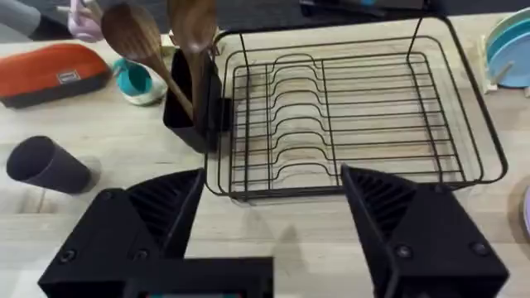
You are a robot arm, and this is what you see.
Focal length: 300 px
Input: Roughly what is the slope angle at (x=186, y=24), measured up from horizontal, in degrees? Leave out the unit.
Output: 50
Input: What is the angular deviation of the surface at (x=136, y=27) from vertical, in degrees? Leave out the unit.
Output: 34
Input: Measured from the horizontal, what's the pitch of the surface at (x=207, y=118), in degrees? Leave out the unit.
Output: 83
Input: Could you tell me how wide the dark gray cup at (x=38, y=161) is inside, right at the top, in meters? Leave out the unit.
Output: 0.067
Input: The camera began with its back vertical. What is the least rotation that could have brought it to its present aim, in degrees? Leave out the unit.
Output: 64
